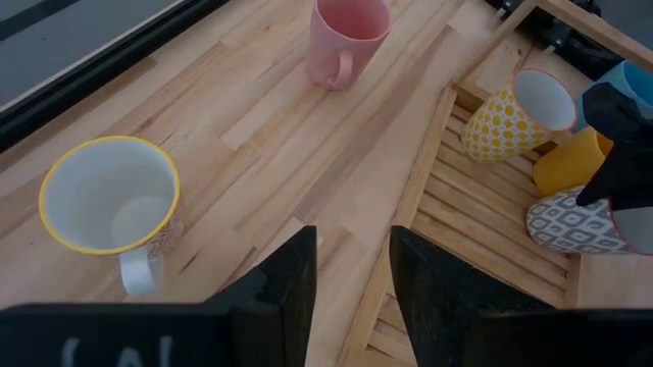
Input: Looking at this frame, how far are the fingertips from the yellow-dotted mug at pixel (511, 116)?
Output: 32.8 cm
